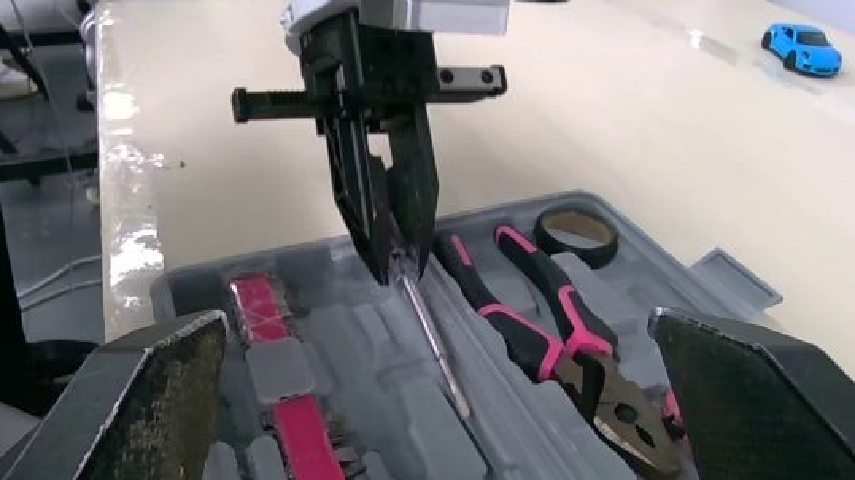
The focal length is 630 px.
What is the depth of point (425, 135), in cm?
25.3
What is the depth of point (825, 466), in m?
0.06
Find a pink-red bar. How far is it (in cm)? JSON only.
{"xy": [318, 474], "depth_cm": 21.2}
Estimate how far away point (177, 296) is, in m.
0.28
